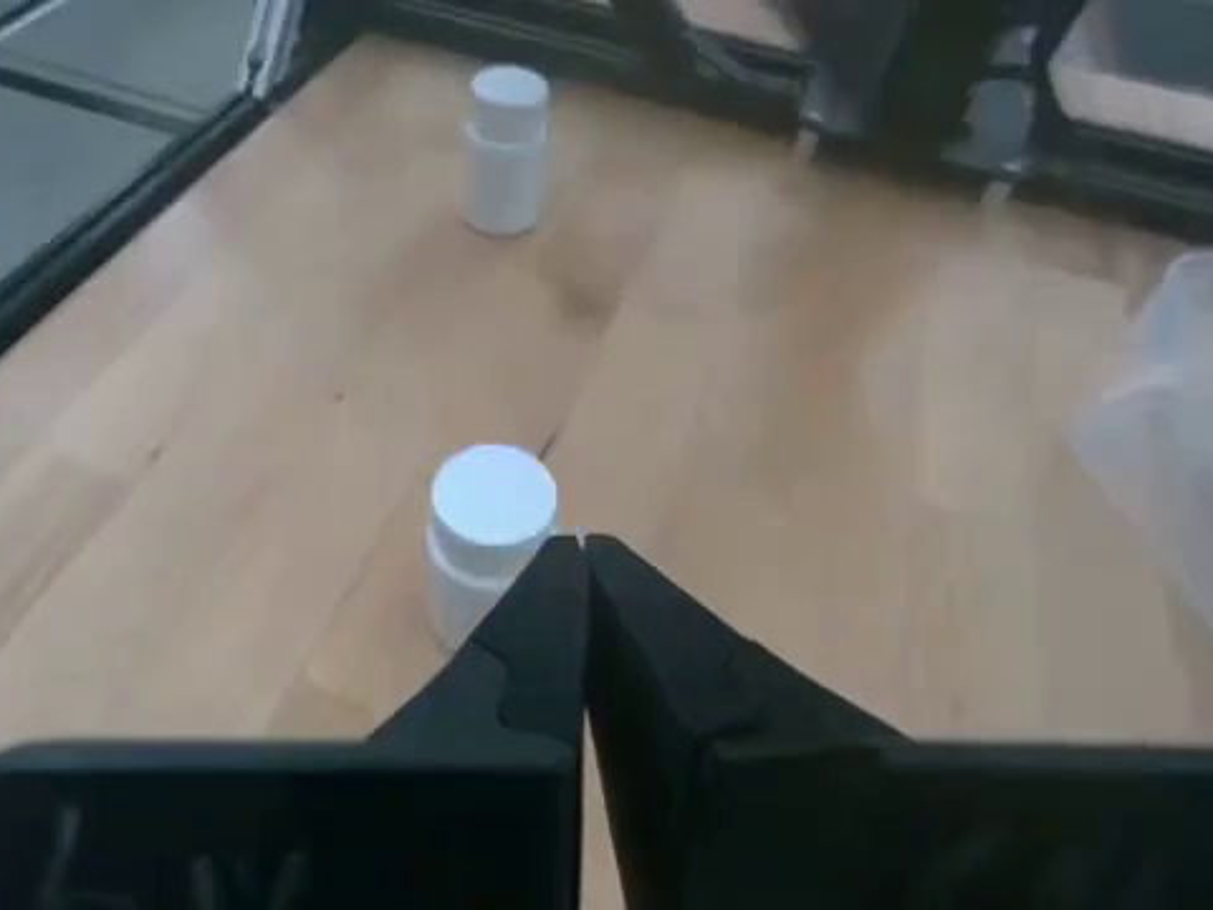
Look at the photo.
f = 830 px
- Would you mind estimating how wide the white cap at <509, 87> is? Give it in millimetres. Answer in JSON.
- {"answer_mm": 32}
